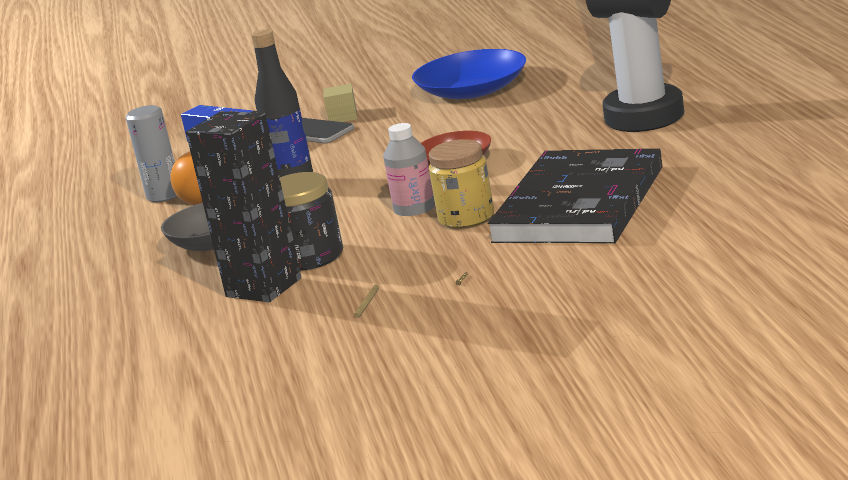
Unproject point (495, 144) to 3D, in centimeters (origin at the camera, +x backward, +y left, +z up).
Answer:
(-234.4, -10.3, 13.8)

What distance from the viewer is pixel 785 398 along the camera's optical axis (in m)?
1.568

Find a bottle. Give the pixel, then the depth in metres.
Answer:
[280, 108], 2.249 metres

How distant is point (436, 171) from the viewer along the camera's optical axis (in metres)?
2.059

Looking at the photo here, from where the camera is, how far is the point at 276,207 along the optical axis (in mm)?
1970

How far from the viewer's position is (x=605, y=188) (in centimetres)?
205.3

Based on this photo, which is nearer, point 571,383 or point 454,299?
point 571,383

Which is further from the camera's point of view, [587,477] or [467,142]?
[467,142]

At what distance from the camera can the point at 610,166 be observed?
2118 millimetres

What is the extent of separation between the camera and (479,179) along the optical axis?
81.07 inches

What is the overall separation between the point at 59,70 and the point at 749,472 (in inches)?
79.00

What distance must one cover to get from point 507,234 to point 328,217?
22.5 cm

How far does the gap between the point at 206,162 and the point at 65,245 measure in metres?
0.428

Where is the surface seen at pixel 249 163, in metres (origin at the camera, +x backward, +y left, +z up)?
(-1.920, 0.207, 0.091)

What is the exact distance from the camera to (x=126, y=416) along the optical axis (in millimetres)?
1766

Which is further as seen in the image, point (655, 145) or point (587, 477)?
point (655, 145)

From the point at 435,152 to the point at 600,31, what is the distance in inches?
30.85

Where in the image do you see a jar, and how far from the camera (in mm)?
(312,219), 2017 mm

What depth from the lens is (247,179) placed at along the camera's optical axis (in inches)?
75.57
